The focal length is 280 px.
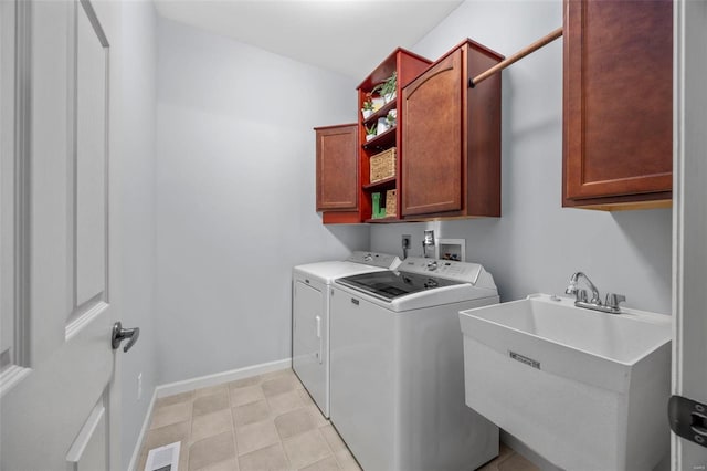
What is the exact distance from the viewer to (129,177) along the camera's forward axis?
1395 mm

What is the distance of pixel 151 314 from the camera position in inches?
77.5

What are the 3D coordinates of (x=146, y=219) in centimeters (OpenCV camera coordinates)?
(-133, -10, 176)

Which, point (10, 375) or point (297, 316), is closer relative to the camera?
point (10, 375)

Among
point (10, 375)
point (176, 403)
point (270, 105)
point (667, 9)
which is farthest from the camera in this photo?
point (270, 105)

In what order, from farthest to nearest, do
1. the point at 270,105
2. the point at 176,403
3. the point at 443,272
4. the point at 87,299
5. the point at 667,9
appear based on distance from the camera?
the point at 270,105
the point at 176,403
the point at 443,272
the point at 667,9
the point at 87,299

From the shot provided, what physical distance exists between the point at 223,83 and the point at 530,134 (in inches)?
91.8

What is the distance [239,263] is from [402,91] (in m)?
1.88

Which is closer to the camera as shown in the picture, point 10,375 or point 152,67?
point 10,375

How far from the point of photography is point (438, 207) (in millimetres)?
1591

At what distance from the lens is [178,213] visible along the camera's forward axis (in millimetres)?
2174

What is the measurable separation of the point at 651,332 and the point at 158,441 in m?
2.53

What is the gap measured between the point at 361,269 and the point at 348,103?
1.79m

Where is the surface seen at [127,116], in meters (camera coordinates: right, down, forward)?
(-1.10, -0.58, 1.34)

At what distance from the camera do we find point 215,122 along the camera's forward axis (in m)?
2.29

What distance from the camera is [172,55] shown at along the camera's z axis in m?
2.15

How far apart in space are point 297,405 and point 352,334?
0.93 m

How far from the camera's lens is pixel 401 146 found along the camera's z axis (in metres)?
1.88

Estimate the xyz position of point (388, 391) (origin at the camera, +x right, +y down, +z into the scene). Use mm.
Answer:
(161, 723, 1273)

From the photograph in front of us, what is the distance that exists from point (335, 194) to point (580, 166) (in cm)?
185

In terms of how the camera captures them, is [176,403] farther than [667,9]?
Yes

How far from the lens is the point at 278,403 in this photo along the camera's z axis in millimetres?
2047

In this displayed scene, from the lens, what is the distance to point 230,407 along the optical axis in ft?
6.57
